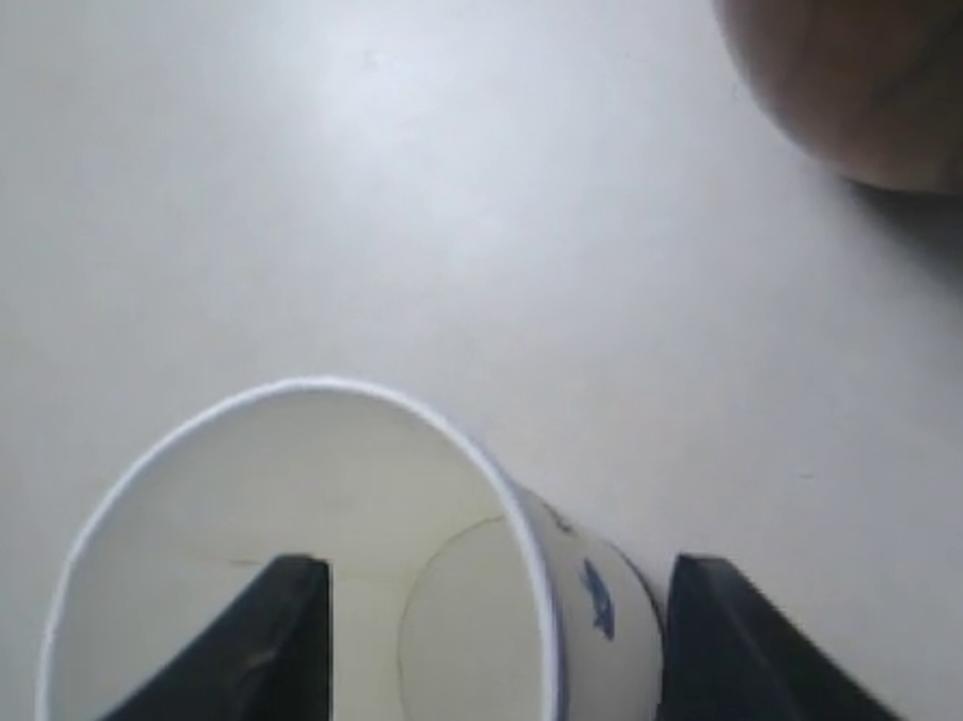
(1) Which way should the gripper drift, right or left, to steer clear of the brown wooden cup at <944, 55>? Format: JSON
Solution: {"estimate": "left"}
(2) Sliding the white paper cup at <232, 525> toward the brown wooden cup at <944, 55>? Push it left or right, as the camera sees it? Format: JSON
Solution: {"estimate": "right"}
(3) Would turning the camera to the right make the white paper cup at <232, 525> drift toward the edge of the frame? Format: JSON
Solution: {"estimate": "yes"}
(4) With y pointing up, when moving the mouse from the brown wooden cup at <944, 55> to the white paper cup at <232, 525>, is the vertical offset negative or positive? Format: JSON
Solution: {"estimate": "negative"}
